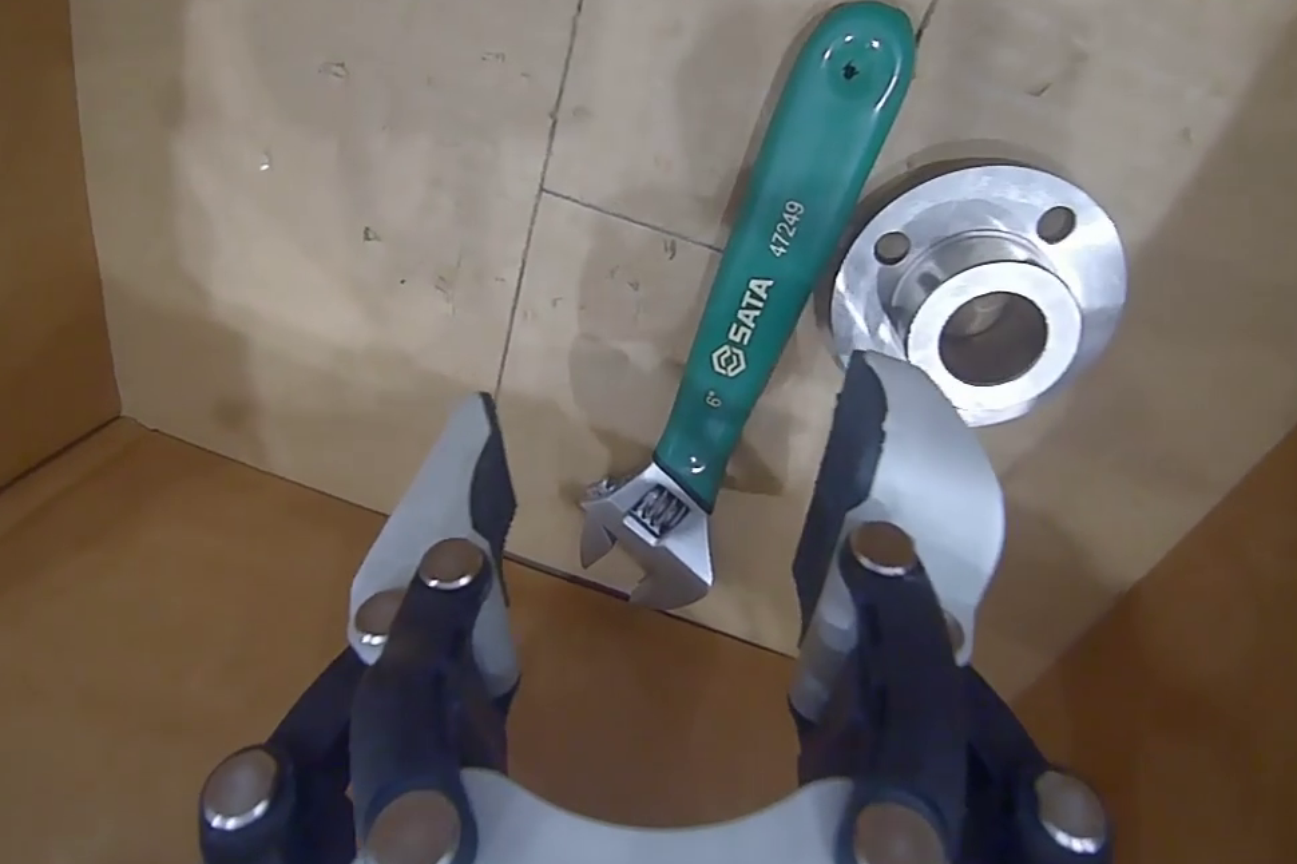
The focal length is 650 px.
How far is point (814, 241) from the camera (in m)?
0.125
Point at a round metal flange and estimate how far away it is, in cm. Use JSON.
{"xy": [995, 276], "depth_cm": 11.1}
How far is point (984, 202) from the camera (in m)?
0.116
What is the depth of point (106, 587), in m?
0.153
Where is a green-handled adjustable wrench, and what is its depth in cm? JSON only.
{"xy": [847, 84], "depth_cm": 11.2}
